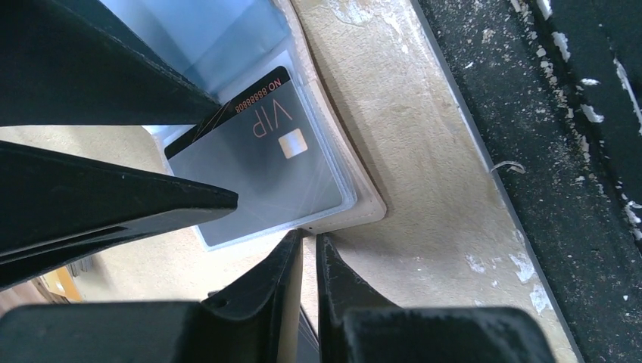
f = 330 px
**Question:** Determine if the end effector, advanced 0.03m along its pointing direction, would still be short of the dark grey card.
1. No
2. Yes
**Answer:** 1

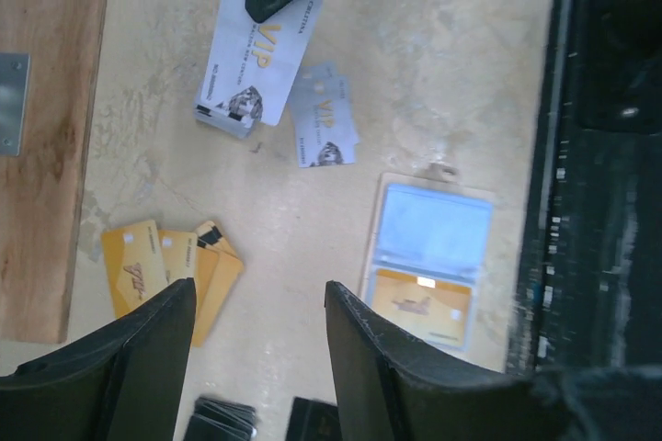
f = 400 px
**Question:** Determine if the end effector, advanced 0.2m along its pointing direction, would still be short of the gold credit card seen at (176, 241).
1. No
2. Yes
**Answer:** 1

